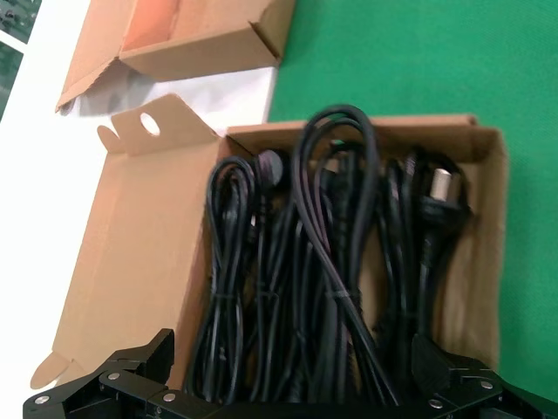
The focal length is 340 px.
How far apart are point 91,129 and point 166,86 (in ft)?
0.449

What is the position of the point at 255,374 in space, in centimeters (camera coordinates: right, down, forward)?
(-1.6, 12.1, 24.6)

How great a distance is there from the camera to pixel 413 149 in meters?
0.206

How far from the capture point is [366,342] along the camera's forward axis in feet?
0.629

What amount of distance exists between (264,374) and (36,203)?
43.4cm

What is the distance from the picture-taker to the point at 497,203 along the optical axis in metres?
0.177

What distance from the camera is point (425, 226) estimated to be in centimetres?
19.6

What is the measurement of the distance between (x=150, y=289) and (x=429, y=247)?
8.88 inches

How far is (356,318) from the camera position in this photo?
192mm

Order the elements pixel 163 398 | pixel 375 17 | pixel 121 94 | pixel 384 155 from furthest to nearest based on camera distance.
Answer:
pixel 121 94 → pixel 375 17 → pixel 384 155 → pixel 163 398

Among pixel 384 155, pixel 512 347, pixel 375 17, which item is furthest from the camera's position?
pixel 375 17

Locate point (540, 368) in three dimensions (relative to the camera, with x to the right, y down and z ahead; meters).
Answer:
(0.143, 0.087, 0.183)

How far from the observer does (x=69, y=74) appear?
1.478 ft

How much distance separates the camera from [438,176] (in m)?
0.196

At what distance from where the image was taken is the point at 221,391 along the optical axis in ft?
0.797

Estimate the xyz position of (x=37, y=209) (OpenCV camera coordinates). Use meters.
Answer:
(-0.338, 0.003, 0.479)

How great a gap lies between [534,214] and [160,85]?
38.9cm

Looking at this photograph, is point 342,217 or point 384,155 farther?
point 384,155

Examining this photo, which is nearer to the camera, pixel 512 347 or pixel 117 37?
pixel 512 347

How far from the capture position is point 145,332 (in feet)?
0.942

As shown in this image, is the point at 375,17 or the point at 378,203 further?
the point at 375,17

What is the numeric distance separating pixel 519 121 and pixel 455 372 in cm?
17.9

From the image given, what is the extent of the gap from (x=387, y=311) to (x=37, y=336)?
16.63 inches
